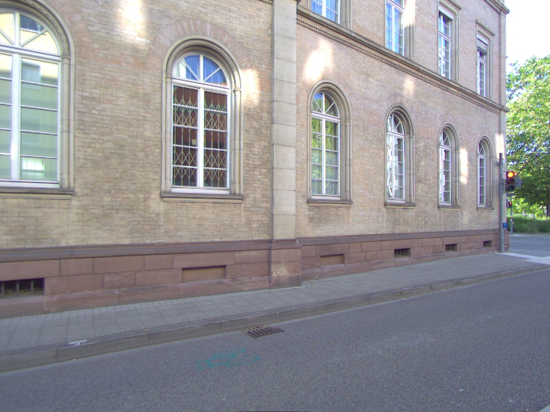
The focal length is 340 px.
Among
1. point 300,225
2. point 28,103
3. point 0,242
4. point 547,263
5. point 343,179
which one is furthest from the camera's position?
point 547,263

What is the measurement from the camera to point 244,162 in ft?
22.0

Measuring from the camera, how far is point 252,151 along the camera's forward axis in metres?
6.80

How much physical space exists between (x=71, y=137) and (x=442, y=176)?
12075 mm

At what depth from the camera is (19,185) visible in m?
4.95

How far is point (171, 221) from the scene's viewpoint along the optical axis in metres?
6.00

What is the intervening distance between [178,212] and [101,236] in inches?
50.8

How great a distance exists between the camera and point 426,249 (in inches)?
431

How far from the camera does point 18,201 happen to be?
16.3 ft

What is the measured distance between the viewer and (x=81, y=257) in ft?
17.4

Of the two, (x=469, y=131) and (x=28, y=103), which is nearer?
(x=28, y=103)

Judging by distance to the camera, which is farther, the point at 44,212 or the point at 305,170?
the point at 305,170

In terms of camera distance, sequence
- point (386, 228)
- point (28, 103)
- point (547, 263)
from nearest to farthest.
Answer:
point (28, 103) → point (386, 228) → point (547, 263)

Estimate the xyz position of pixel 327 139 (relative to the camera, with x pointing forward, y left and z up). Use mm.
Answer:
(9079, -1414, 1710)

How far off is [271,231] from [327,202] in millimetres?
2044

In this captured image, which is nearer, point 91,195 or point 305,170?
point 91,195

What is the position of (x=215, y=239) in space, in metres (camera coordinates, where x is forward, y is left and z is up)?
(6.39, 1.13, -0.61)

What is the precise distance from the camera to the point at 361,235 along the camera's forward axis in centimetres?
898

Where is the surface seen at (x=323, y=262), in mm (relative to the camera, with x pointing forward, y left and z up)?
(8164, -1168, -1320)

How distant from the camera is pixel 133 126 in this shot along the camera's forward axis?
18.9 ft

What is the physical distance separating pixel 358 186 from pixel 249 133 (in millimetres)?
3653

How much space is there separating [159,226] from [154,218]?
155 millimetres

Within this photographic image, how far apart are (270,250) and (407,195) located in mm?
5772
